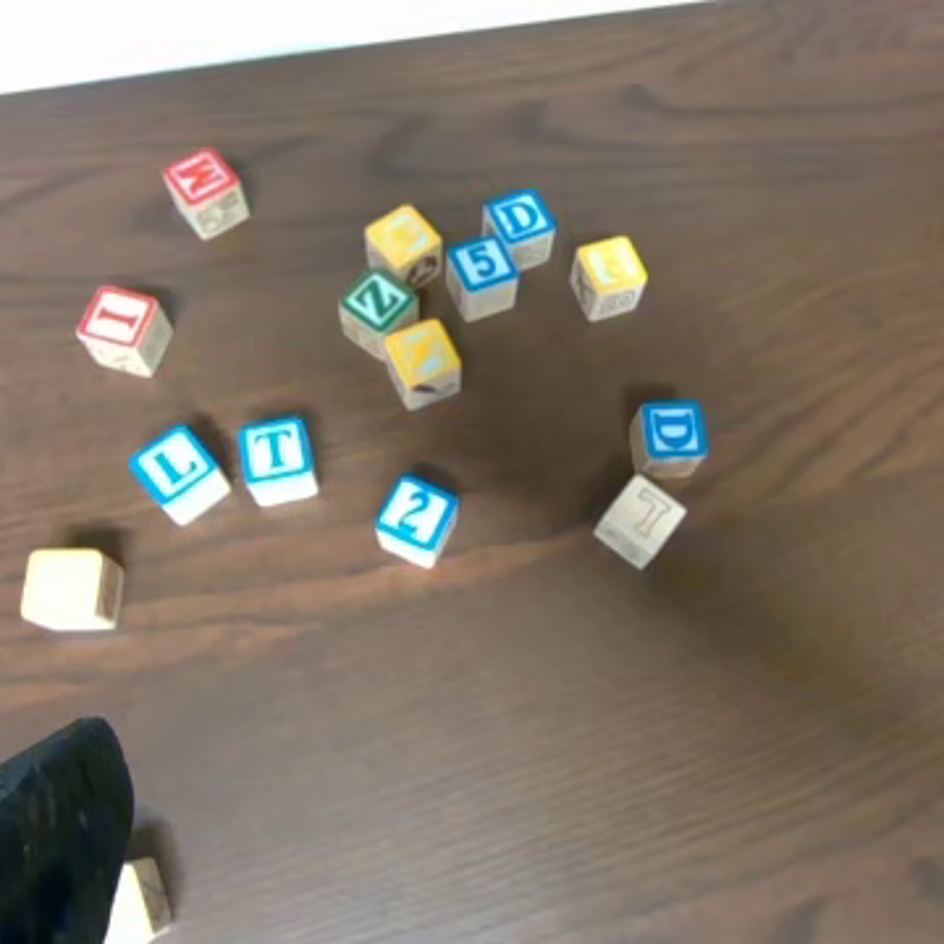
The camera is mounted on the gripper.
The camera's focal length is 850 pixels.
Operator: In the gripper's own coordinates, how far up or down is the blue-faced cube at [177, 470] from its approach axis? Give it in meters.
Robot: The gripper should go 0.092 meters down.
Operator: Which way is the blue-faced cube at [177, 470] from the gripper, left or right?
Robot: The answer is left.
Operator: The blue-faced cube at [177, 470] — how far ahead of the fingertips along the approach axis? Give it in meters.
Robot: That'd be 0.280 meters.
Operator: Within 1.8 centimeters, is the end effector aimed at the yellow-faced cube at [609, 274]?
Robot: No
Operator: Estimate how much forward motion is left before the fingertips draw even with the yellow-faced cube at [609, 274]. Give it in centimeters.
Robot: About 38.5 centimeters.
